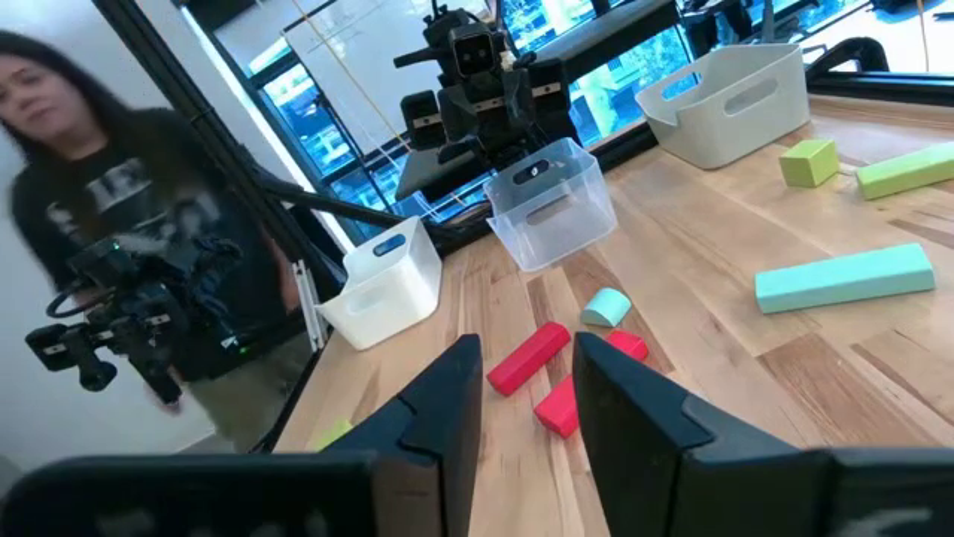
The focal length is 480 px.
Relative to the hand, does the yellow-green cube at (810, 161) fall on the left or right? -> right
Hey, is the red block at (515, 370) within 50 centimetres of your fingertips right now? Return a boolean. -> True
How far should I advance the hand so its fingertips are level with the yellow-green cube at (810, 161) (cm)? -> 31.9
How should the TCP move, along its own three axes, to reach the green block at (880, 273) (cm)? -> right: 22.3, down: 4.6, forward: 17.0
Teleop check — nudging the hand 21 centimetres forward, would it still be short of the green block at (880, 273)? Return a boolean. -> False
